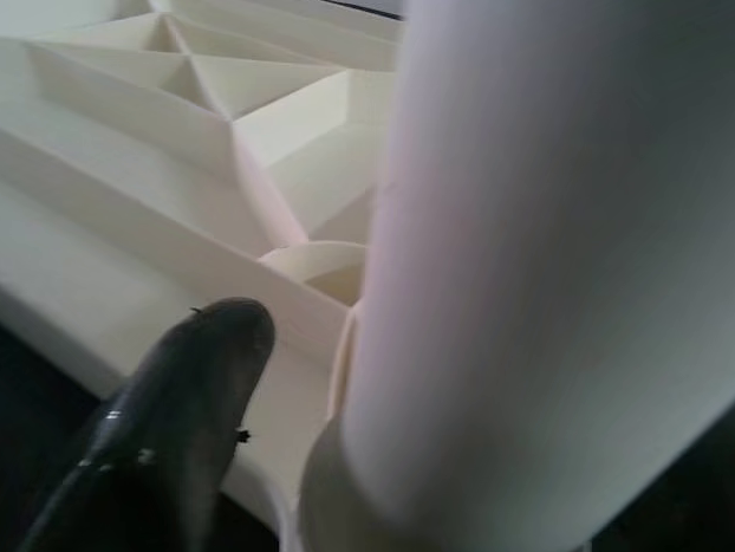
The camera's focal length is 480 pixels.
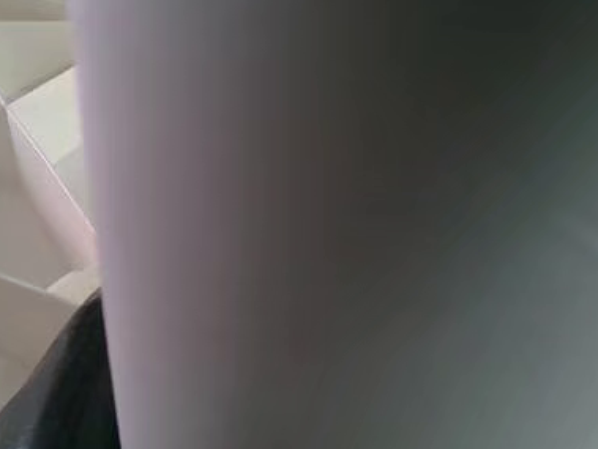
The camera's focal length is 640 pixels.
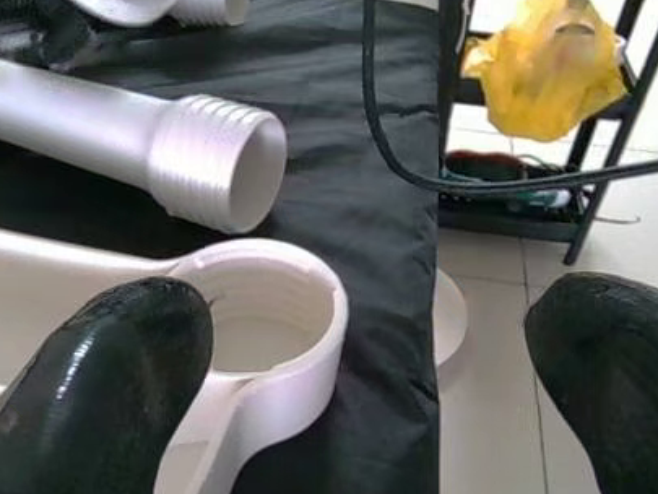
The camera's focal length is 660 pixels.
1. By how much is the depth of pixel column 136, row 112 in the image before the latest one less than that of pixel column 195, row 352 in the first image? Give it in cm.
2.1cm
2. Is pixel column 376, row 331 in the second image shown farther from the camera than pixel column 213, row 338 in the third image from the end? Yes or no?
No
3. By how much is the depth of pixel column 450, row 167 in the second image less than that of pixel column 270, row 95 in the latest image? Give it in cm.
35.3cm
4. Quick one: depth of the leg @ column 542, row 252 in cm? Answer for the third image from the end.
4.6cm
